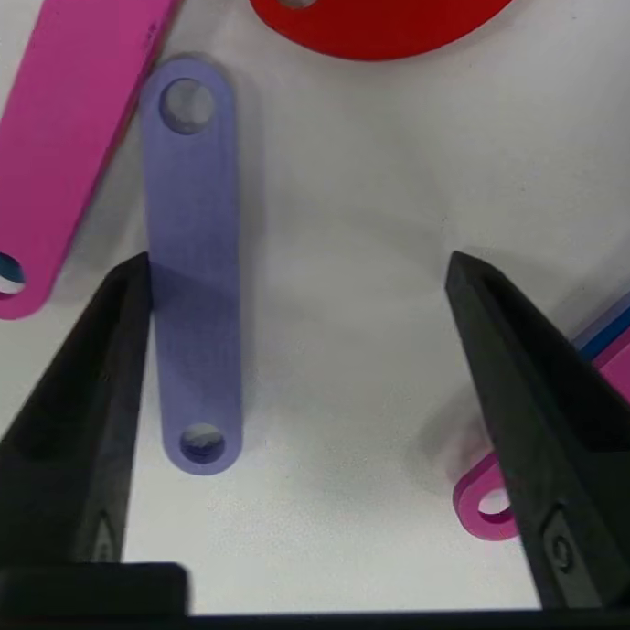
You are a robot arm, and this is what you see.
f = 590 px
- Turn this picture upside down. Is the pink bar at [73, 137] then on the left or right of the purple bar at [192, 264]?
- right
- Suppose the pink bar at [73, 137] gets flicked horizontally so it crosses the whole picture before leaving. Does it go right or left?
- right
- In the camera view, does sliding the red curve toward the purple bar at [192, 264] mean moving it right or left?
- left
